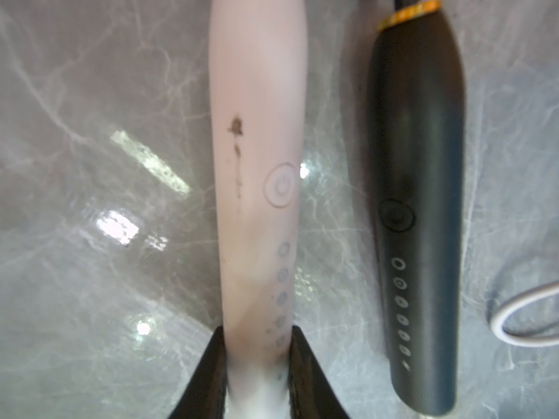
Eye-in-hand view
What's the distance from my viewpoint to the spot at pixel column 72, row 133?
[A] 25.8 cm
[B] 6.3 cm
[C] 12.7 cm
[B] 6.3 cm
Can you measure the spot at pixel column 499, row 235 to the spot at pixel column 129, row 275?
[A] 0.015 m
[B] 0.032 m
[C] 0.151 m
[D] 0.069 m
[C] 0.151 m
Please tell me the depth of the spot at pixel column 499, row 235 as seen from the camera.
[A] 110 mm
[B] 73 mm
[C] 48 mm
[A] 110 mm
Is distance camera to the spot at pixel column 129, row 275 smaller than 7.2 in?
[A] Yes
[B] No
[A] Yes
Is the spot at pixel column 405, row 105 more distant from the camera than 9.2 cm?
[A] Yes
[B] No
[B] No
